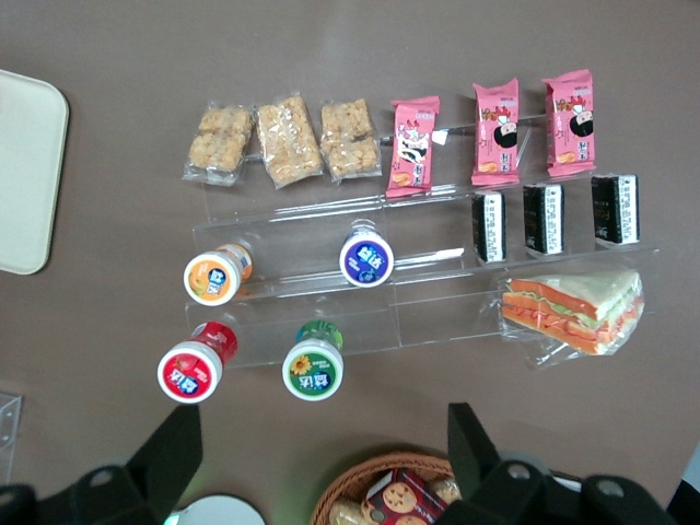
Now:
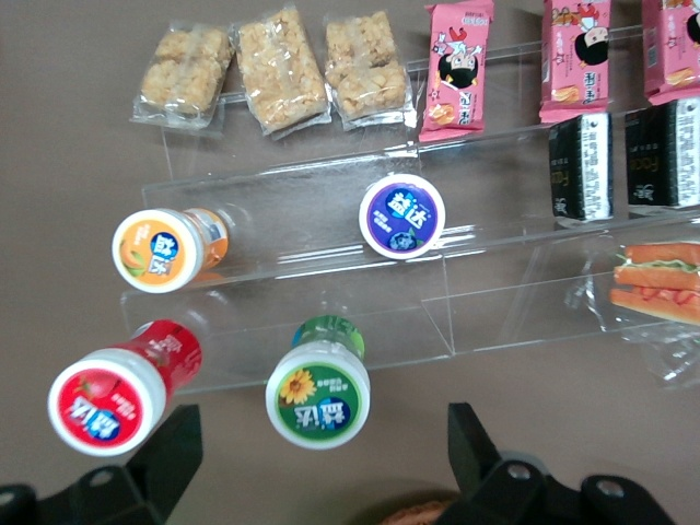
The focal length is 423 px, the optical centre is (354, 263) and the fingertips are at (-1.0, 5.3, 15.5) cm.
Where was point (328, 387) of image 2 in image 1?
[318, 365]
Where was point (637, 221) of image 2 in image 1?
[521, 263]
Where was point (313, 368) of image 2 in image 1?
[310, 354]
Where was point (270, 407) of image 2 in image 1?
[285, 376]
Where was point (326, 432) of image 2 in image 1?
[317, 391]
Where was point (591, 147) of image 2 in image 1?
[490, 215]
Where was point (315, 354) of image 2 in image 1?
[311, 347]
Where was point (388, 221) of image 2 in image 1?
[358, 264]
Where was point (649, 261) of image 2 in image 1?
[520, 291]
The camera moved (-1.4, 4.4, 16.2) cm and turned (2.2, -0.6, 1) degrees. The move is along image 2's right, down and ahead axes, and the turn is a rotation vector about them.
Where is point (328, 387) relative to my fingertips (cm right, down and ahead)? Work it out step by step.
Match in image 1: (318, 365)
Lens distortion: small
With the camera's turn undone = (318, 365) rotated by (-2.2, 0.6, -1) degrees = (324, 383)
Shift in x = 324 - 328 = -4 px, too small to triangulate
Estimated depth ~ 22.0 cm
Right of the camera = (x - centre x) * depth / focal length = (328 - 354) * 22.0 / 423 = -1.4 cm
Down from the camera = (y - centre y) * depth / focal length = (387 - 263) * 22.0 / 423 = 6.4 cm
Offset = (right, down, depth) - fingertips = (-1.4, 6.4, 22.0) - (-1.0, 5.3, 15.5) = (-0.4, 1.1, 6.5) cm
Between the fingers? no
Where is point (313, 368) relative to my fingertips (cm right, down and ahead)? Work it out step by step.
Match in image 1: (310, 354)
Lens distortion: small
With the camera's turn undone = (310, 354) rotated by (-2.2, 0.6, -1) degrees = (316, 372)
Shift in y = 372 - 368 = 4 px, too small to triangulate
Estimated depth ~ 21.9 cm
Right of the camera = (x - centre x) * depth / focal length = (313 - 354) * 21.9 / 423 = -2.1 cm
Down from the camera = (y - centre y) * depth / focal length = (368 - 263) * 21.9 / 423 = 5.4 cm
Offset = (right, down, depth) - fingertips = (-2.1, 5.4, 21.9) - (-1.0, 5.3, 15.5) = (-1.1, 0.1, 6.4) cm
Between the fingers? no
